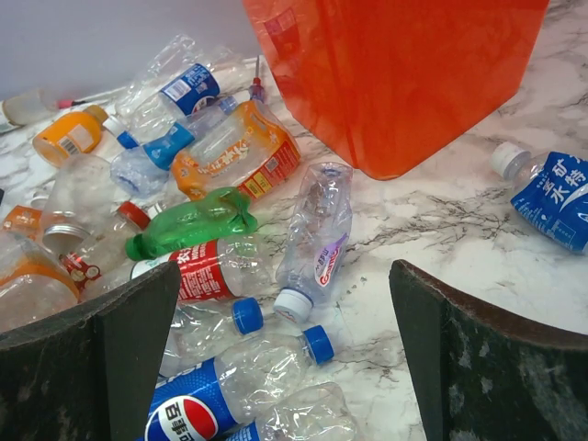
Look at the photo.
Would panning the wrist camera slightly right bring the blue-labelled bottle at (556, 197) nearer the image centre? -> yes
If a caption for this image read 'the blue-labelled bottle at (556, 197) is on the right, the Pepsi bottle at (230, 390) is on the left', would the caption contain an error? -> no
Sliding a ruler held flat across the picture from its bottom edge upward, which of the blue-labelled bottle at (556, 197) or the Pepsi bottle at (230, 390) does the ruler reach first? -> the Pepsi bottle
